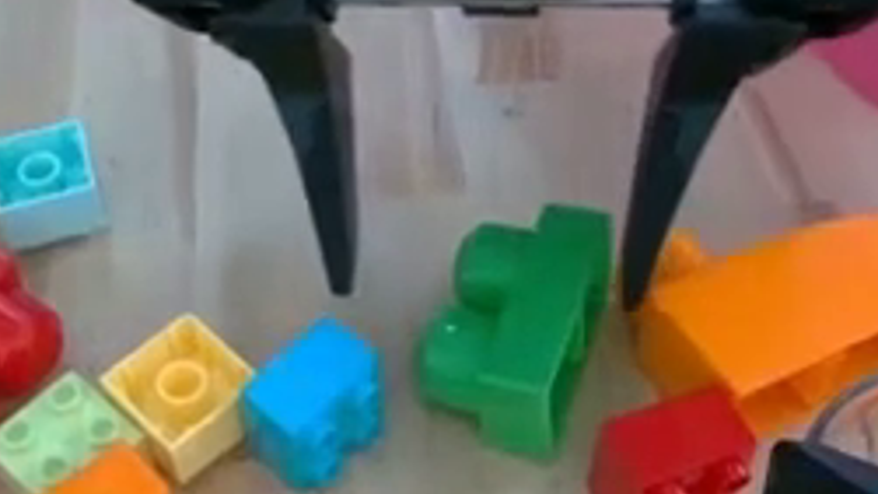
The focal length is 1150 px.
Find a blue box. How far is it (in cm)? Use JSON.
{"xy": [43, 187], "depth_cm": 35.2}
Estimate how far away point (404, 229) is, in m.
0.358
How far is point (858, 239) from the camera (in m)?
0.302
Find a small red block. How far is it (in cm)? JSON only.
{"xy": [673, 460], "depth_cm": 26.8}
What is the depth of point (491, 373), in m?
0.288
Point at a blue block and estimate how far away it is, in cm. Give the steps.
Pixel: (316, 390)
Opposite edges: (260, 457), (373, 353)
Size in pixels = √((373 − 260)² + (457 − 353)²) = 154 px
Actual size ≈ 4.0 cm
Depth = focal length × actual size / size in pixels = 1150 × 4.0 / 154 = 29.9 cm
